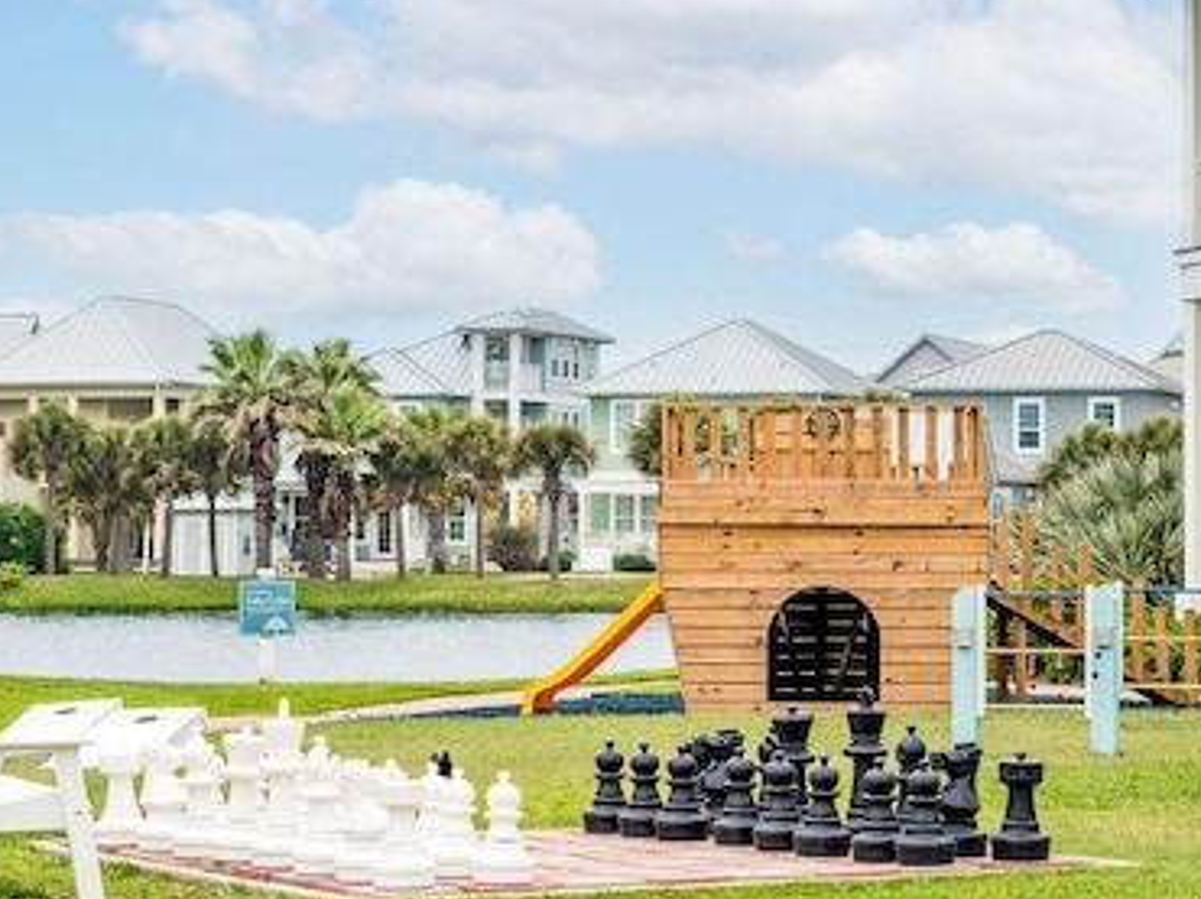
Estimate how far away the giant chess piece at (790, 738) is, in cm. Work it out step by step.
Edge pixels: (796, 707), (797, 780)
Real size ≈ 34.5 cm
Size in the image = √((797 - 796)² + (780 - 707)²) = 73 px
Focal length ≈ 3530 px
Distance = focal length × real size / size in the image = 3530 × 34.5 / 73 = 1668.3 cm
